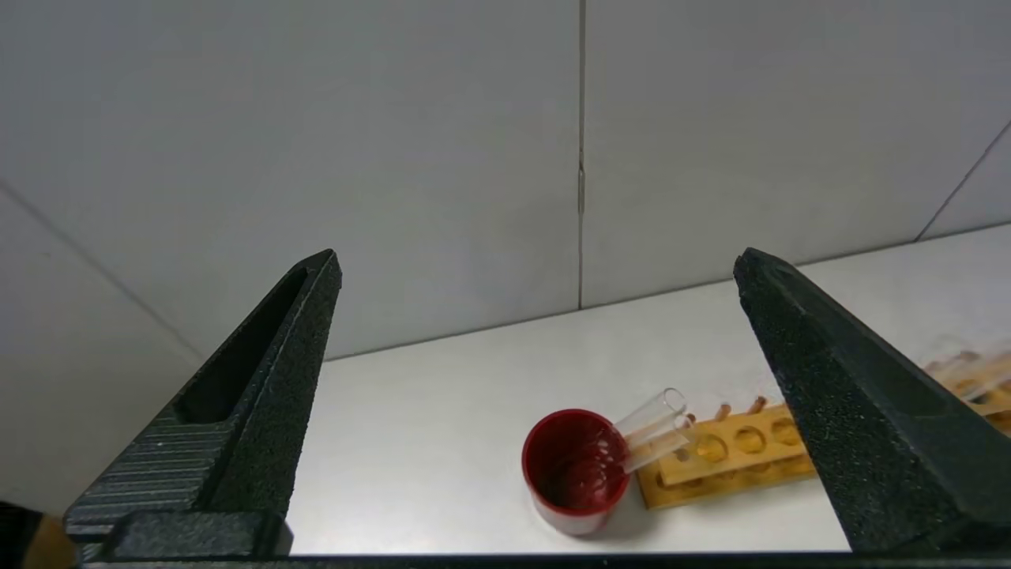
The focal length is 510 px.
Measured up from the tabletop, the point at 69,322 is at 0.146 m.
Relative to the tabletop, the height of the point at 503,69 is 0.298 m.
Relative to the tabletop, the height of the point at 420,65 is 0.313 m.
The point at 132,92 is 0.335 m above the tabletop.
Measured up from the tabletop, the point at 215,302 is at 0.132 m.
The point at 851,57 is 0.251 m above the tabletop.
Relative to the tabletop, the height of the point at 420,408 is 0.000 m.
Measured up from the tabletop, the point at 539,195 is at 0.180 m.
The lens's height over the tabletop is 0.481 m.
